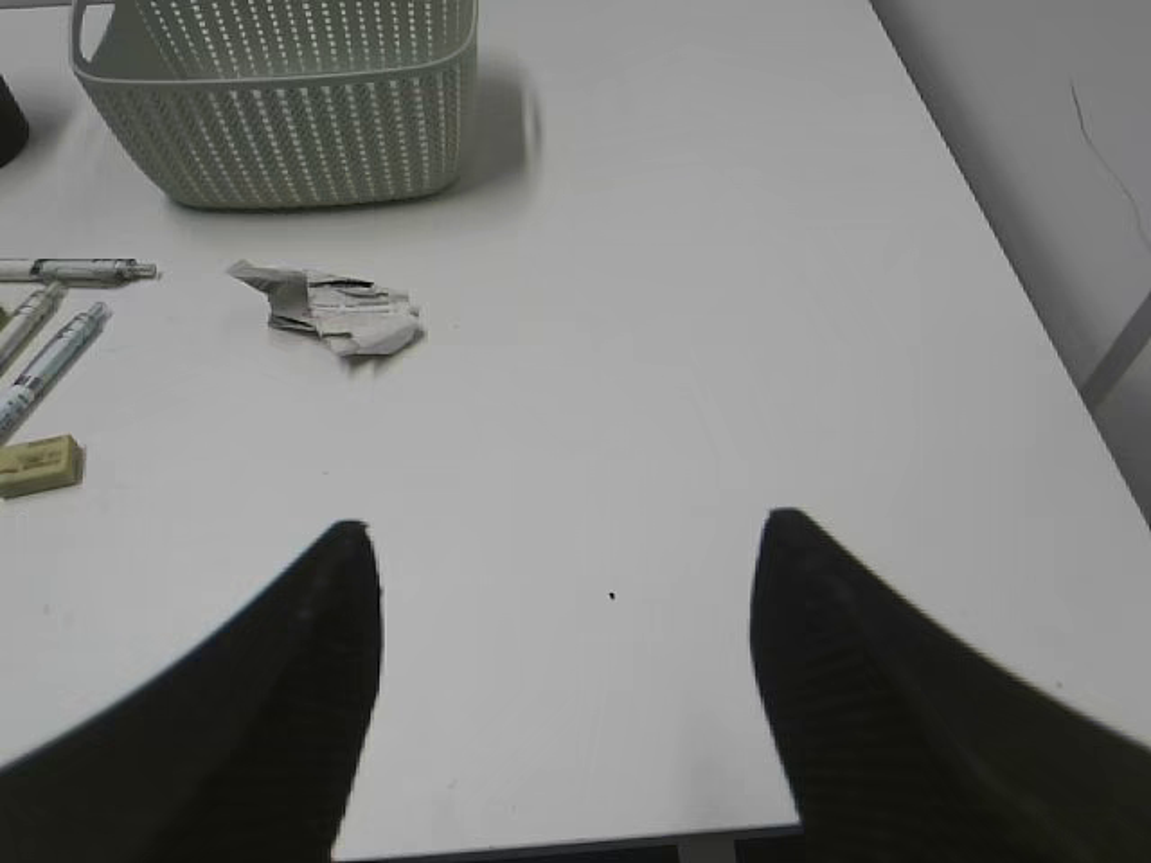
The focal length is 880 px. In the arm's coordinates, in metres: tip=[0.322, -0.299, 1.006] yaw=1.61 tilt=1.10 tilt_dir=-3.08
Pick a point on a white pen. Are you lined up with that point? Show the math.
White pen: pixel (49, 364)
Where the gripper would land if lowered vertically: below the image
Error right in the image ~ -0.256 m
Error up in the image ~ 0.230 m
Image right, in the arm's axes = (cos(yaw), sin(yaw)) = (cos(1.61), sin(1.61)) = (-0.039, 0.999)
Image up, in the arm's axes = (-sin(yaw), cos(yaw)) = (-0.999, -0.039)
Move = error right * image right + error up * image up = -0.256 * (-0.039, 0.999) + 0.230 * (-0.999, -0.039) = (-0.220, -0.265) m
Goal = tip + move = (0.322, -0.299) + (-0.220, -0.265) = (0.102, -0.564) m
Length of the move = sqrt((-0.220)**2 + (-0.265)**2) = 0.344 m
Lined up (within 0.02 m)? 0.344 >= 0.02, so no
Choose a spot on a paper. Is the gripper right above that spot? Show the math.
Paper: pixel (365, 319)
Where the gripper would land if lowered vertically: below the image
Error right in the image ~ -0.107 m
Error up in the image ~ 0.251 m
Image right, in the arm's axes = (cos(yaw), sin(yaw)) = (cos(1.61), sin(1.61)) = (-0.039, 0.999)
Image up, in the arm's axes = (-sin(yaw), cos(yaw)) = (-0.999, -0.039)
Move = error right * image right + error up * image up = -0.107 * (-0.039, 0.999) + 0.251 * (-0.999, -0.039) = (-0.247, -0.117) m
Goal = tip + move = (0.322, -0.299) + (-0.247, -0.117) = (0.075, -0.416) m
Length of the move = sqrt((-0.247)**2 + (-0.117)**2) = 0.273 m
Lined up (within 0.02 m)? 0.273 >= 0.02, so no
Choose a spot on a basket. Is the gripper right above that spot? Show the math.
Basket: pixel (245, 103)
Where the gripper would land if lowered vertically: below the image
Error right in the image ~ -0.161 m
Error up in the image ~ 0.336 m
Image right, in the arm's axes = (cos(yaw), sin(yaw)) = (cos(1.61), sin(1.61)) = (-0.039, 0.999)
Image up, in the arm's axes = (-sin(yaw), cos(yaw)) = (-0.999, -0.039)
Move = error right * image right + error up * image up = -0.161 * (-0.039, 0.999) + 0.336 * (-0.999, -0.039) = (-0.329, -0.174) m
Goal = tip + move = (0.322, -0.299) + (-0.329, -0.174) = (-0.007, -0.473) m
Length of the move = sqrt((-0.329)**2 + (-0.174)**2) = 0.372 m
Lined up (within 0.02 m)? 0.372 >= 0.02, so no
